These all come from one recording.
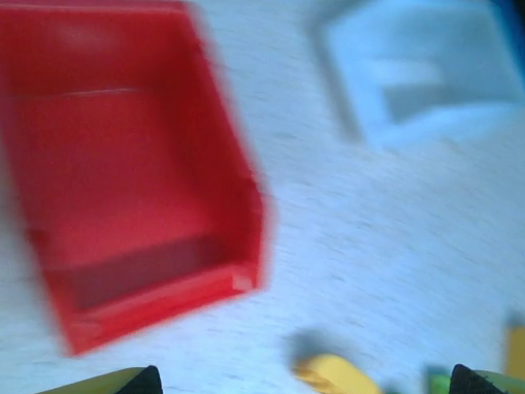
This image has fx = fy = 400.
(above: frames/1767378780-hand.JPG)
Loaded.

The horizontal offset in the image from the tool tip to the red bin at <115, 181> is 13 cm left.
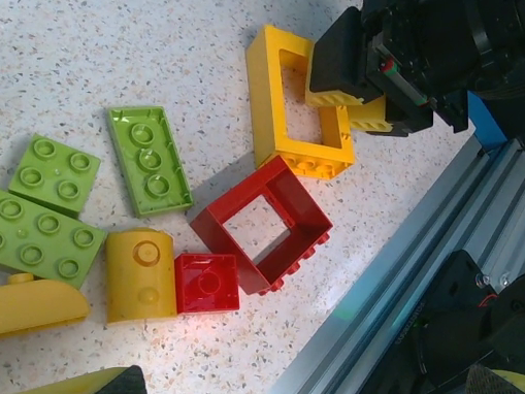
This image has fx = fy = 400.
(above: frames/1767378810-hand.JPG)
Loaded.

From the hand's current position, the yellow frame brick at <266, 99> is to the left.
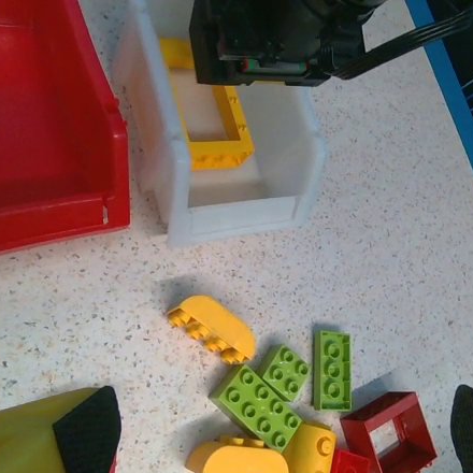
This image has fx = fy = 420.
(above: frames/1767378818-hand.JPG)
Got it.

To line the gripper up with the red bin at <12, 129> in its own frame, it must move 2 cm up.
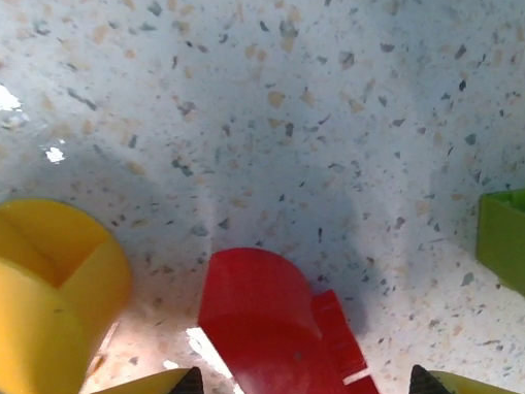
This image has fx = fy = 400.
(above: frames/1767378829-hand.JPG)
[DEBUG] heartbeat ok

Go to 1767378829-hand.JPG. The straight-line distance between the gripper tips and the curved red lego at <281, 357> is 2 cm.
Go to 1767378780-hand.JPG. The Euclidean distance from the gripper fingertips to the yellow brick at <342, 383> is 19 cm.
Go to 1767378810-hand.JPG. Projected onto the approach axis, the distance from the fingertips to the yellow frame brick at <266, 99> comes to 22 cm.
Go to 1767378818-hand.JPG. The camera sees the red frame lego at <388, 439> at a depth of 37 cm.
